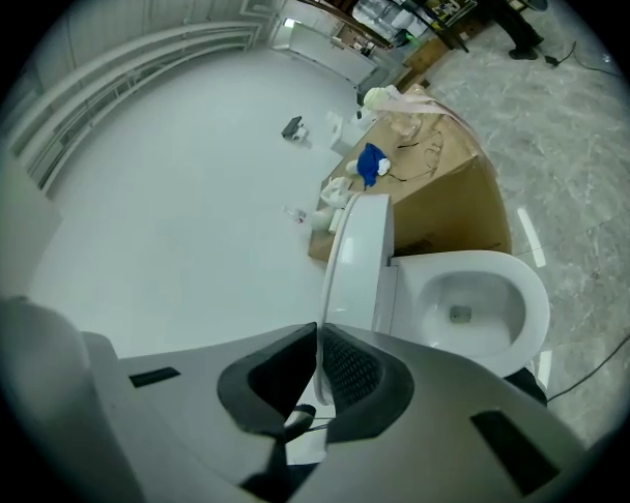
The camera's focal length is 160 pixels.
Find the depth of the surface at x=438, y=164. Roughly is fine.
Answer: 10 inches
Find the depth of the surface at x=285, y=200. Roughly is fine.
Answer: 36 inches
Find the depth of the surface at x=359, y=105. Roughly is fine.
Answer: 78 inches
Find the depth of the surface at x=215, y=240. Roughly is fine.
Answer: 27 inches
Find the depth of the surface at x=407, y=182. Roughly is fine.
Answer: 14 inches
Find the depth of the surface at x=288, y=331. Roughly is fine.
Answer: 4 inches
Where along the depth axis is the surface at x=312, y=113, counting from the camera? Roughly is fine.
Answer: 52 inches
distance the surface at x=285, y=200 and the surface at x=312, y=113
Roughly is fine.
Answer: 47 inches
